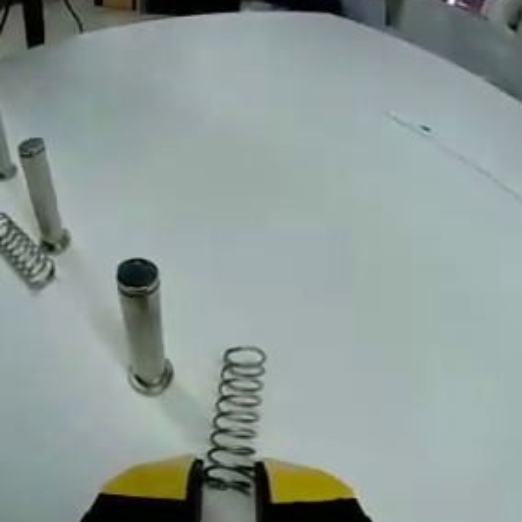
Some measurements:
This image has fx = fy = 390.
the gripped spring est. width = 16 mm
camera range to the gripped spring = 140 mm
